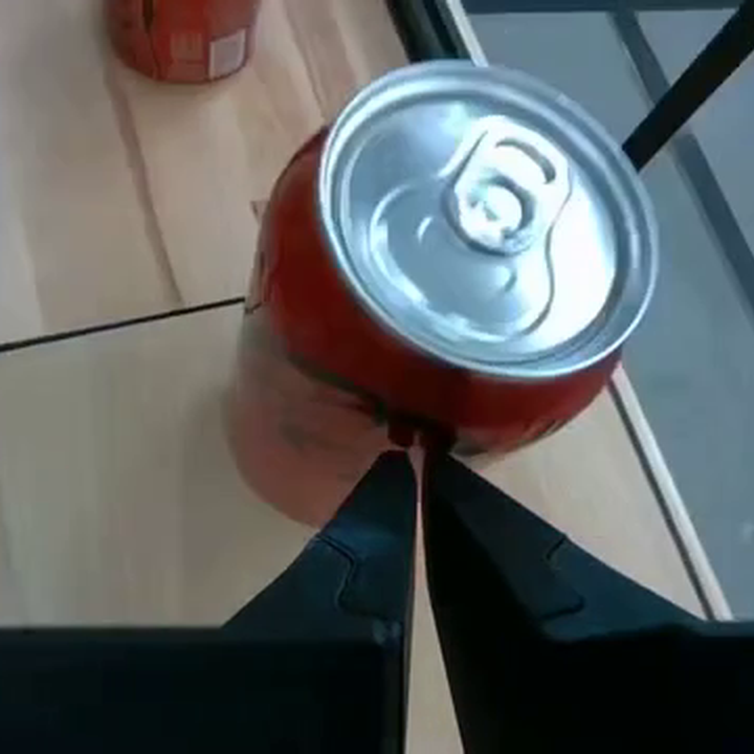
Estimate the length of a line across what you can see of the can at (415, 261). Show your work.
Physical size ≈ 5.7 cm
Edges: (354, 100), (490, 457)
Size in pixels = √((490 - 354)² + (457 - 100)²) = 382 px
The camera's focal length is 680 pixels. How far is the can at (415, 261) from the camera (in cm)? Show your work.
Depth = focal length · physical size / size in pixels = 680 · 5.7 / 382 = 10.1 cm
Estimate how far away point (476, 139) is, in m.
0.103
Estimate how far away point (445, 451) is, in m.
0.103
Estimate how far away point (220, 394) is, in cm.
20.6
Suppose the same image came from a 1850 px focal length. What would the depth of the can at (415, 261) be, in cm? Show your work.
Depth = focal length · physical size / size in pixels = 1850 · 5.7 / 382 = 27.6 cm
